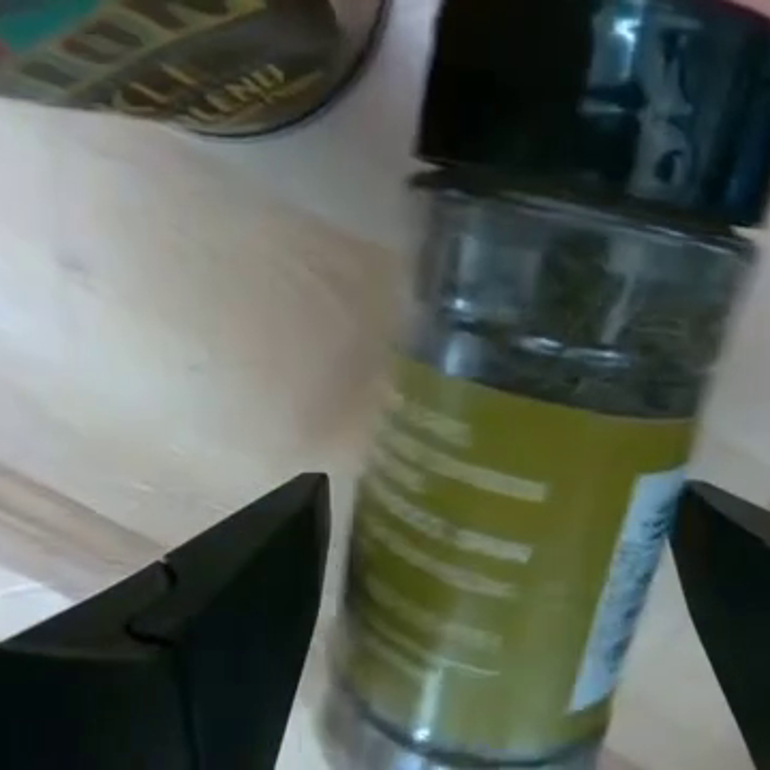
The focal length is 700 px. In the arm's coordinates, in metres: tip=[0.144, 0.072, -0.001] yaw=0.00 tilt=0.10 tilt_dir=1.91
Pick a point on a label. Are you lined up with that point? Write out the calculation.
Label: pixel (516, 488)
Going straight down, the gripper lands at: (508, 507)
Error right in the image ≈ -0.001 m
Error up in the image ≈ 0.015 m
Image right, in the arm's axes = (cos(yaw), sin(yaw)) = (cos(0.00), sin(0.00)) = (1.000, 0.000)
Image up, in the arm's axes = (-sin(yaw), cos(yaw)) = (0.000, 1.000)
Move = error right * image right + error up * image up = -0.001 * (1.000, 0.000) + 0.015 * (0.000, 1.000) = (-0.001, 0.015) m
New position = tip + move = (0.144, 0.072) + (-0.001, 0.015) = (0.143, 0.087) m
Length of the move = sqrt((-0.001)^2 + 0.015^2) = 0.015 m
Lined up (within 0.02 m)? 0.015 < 0.02, so yes
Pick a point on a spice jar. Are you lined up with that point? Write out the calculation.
Spice jar: pixel (612, 105)
Going straight down, the gripper lands at: (508, 507)
Error right in the image ≈ 0.008 m
Error up in the image ≈ 0.056 m
Image right, in the arm's axes = (cos(yaw), sin(yaw)) = (cos(0.00), sin(0.00)) = (1.000, 0.000)
Image up, in the arm's axes = (-sin(yaw), cos(yaw)) = (0.000, 1.000)
Move = error right * image right + error up * image up = 0.008 * (1.000, 0.000) + 0.056 * (0.000, 1.000) = (0.008, 0.056) m
New position = tip + move = (0.144, 0.072) + (0.008, 0.056) = (0.152, 0.128) m
Length of the move = sqrt(0.008^2 + 0.056^2) = 0.057 m
Lined up (within 0.02 m)? 0.057 >= 0.02, so no
